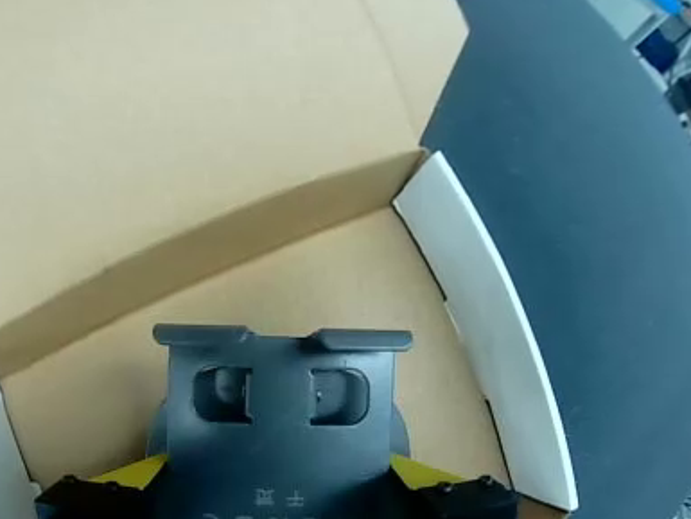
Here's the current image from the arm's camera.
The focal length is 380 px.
(1) For the log: distance between the spot at pixel (76, 223) and the metal phone stand @ (279, 401)?
1: 8 cm
2: 5 cm
Solution: 1
(2) How far back from the lens is the metal phone stand @ (279, 401)?
1: 9 cm
2: 7 cm
3: 5 cm
4: 3 cm
Solution: 1
(3) How far does the spot at pixel (144, 135) lie from the point of view of this shot?
1: 10 cm
2: 6 cm
Solution: 1
(4) Depth of the spot at pixel (261, 496) from the viewer?
1: 18 cm
2: 4 cm
3: 40 cm
4: 8 cm
Solution: 4
(5) Any idea how far the spot at pixel (261, 496) is from the spot at pixel (203, 218)?
1: 8 cm
2: 3 cm
3: 5 cm
Solution: 1
(6) Tell me the distance between the spot at pixel (144, 135) and the spot at pixel (273, 65).
1: 3 cm
2: 2 cm
3: 4 cm
4: 7 cm
Solution: 3
(7) Which is at less depth: the spot at pixel (535, 421) or the spot at pixel (397, 510)?
1: the spot at pixel (397, 510)
2: the spot at pixel (535, 421)
Solution: 1
(8) Let me know the depth of the spot at pixel (76, 223).
1: 5 cm
2: 18 cm
3: 2 cm
4: 9 cm
Solution: 4
